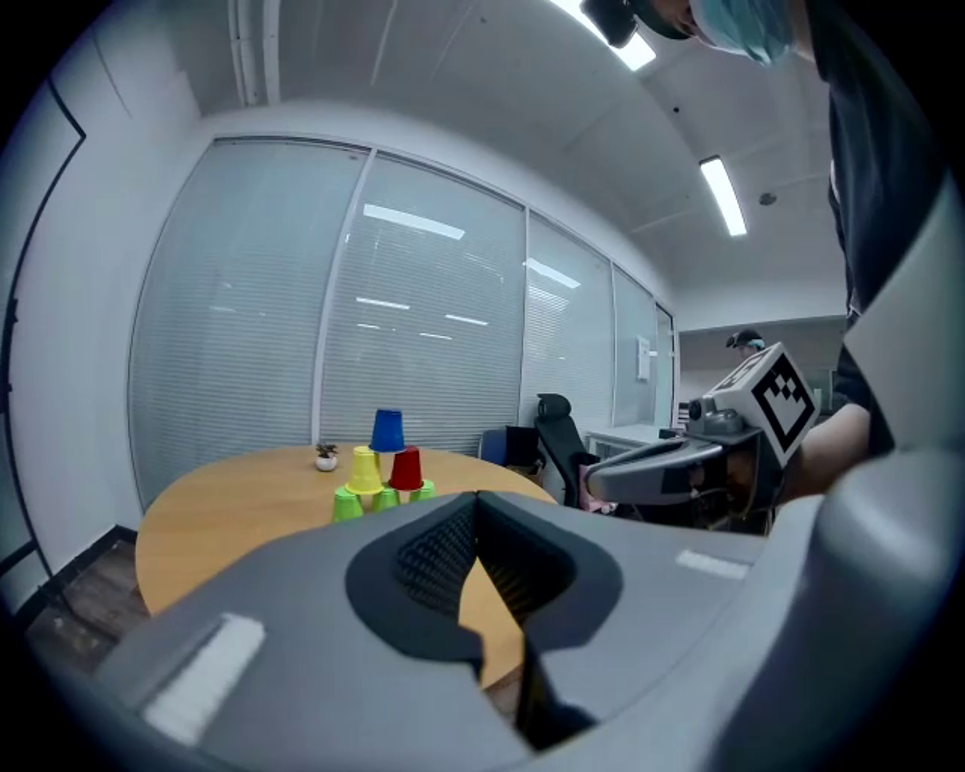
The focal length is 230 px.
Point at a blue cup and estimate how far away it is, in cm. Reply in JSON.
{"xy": [388, 428], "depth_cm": 40.0}
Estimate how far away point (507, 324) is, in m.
1.341
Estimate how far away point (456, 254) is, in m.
1.184
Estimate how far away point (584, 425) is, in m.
1.685
